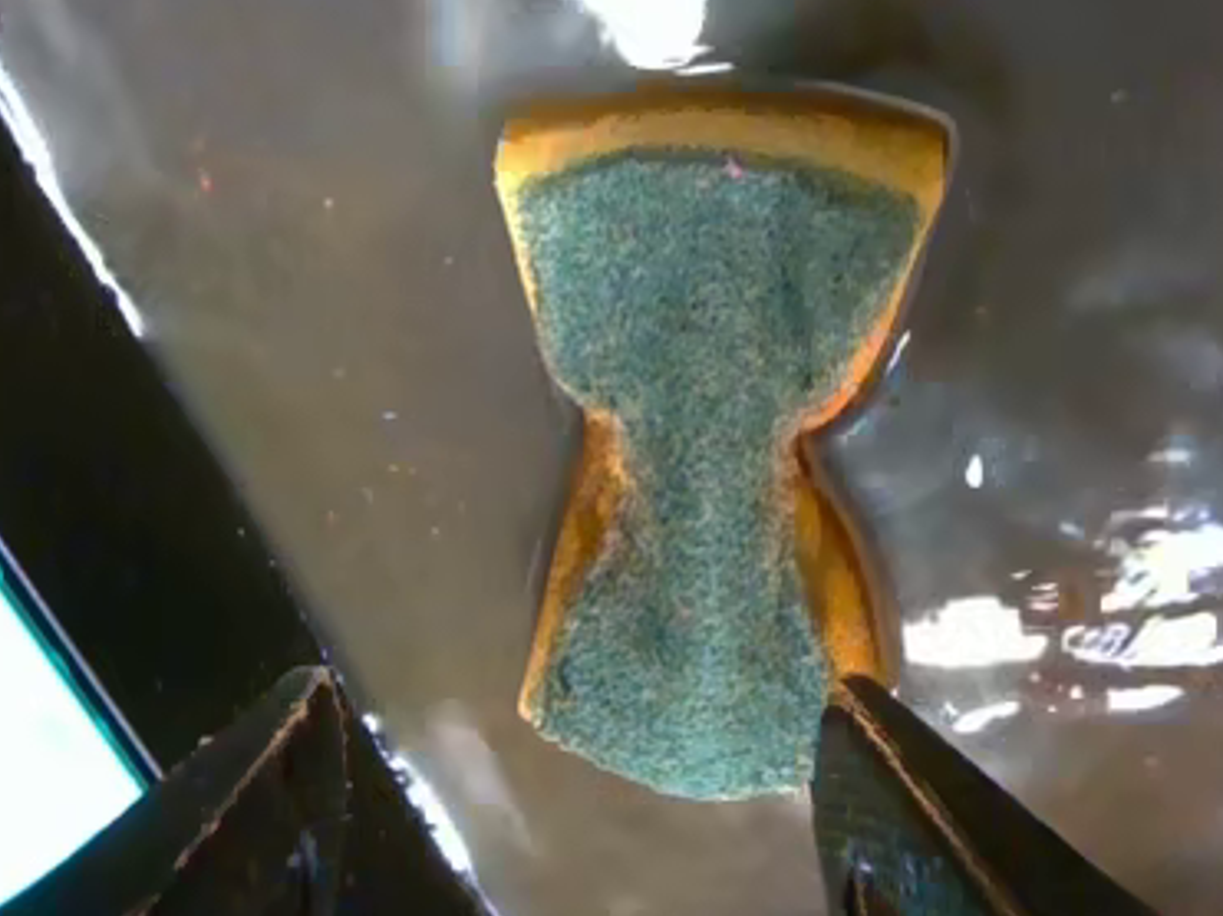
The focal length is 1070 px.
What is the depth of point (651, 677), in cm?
14.3
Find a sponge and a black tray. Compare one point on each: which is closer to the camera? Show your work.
Sponge: at (723, 423), depth ≈ 12.8 cm
Black tray: at (189, 439), depth ≈ 17.8 cm
Depths: 12.8 < 17.8
Closer: sponge
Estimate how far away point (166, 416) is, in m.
0.176
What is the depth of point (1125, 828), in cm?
17.2
